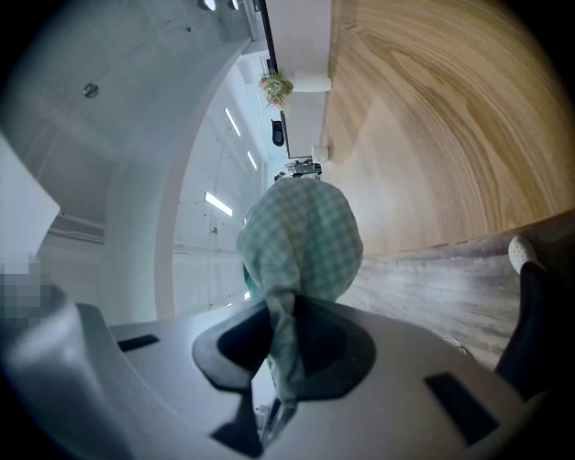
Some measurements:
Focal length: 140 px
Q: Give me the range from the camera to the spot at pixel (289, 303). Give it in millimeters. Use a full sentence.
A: The estimated depth of the spot at pixel (289, 303) from the camera is 92 mm.
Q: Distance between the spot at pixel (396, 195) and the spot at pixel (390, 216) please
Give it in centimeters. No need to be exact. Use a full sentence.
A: From the spot at pixel (396, 195) to the spot at pixel (390, 216) it is 5 cm.
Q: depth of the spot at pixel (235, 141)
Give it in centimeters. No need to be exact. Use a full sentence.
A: The spot at pixel (235, 141) lies at roughly 446 cm from the camera.
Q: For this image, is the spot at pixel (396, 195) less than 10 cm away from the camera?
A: no
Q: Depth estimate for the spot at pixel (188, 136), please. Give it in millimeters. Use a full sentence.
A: The distance between the lens and the spot at pixel (188, 136) is 1224 mm.
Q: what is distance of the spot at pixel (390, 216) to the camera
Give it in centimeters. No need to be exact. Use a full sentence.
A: The camera sees the spot at pixel (390, 216) at a depth of 25 cm.
